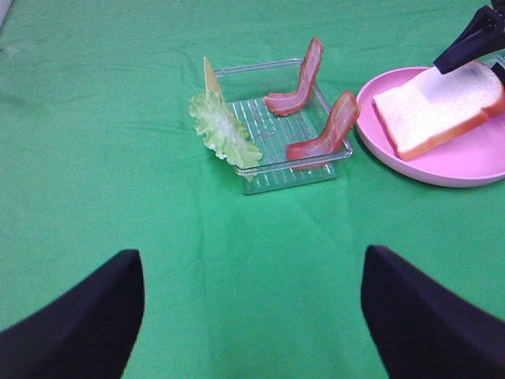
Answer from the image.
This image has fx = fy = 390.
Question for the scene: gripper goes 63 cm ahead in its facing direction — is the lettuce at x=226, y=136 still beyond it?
no

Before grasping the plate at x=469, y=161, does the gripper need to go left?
no

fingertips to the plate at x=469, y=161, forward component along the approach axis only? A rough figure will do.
35 cm

